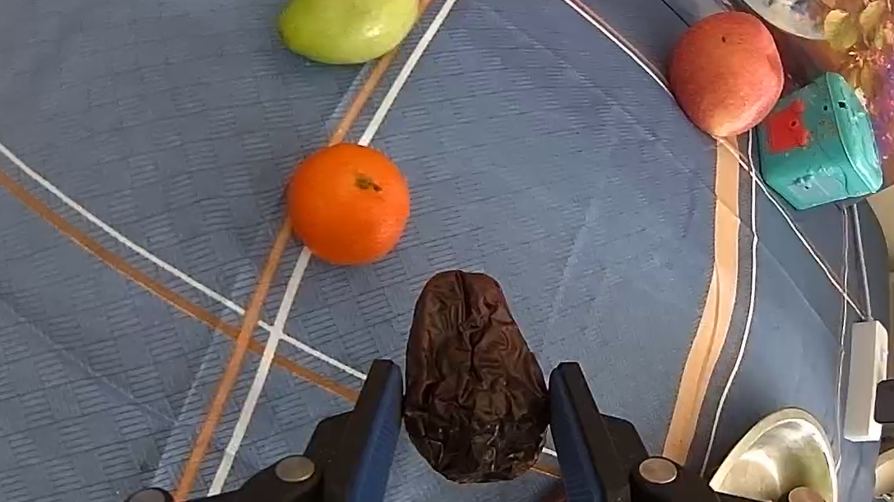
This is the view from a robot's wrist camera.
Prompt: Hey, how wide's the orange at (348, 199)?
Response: 39 mm.

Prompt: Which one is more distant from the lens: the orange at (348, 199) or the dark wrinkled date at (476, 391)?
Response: The orange.

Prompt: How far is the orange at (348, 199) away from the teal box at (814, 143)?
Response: 323 mm.

